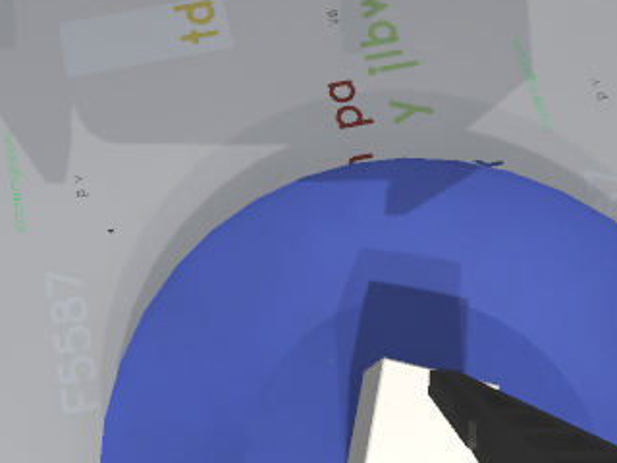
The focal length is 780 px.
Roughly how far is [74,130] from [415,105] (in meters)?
0.110

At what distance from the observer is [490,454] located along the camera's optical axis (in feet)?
0.441

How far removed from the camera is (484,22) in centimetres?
27.2

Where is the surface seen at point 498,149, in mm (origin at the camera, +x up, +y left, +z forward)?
(26, -59, 258)

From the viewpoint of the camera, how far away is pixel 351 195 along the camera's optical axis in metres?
0.230

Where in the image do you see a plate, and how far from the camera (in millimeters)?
[425, 290], 236 millimeters

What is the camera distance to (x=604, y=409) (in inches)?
9.07

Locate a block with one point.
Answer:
(411, 438)

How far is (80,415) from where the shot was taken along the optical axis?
21.9 cm

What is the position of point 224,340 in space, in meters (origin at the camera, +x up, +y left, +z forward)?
(-0.031, 0.024, 0.219)

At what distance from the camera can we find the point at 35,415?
0.217m

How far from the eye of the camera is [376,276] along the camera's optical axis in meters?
0.234

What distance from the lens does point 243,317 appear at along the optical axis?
222 millimetres
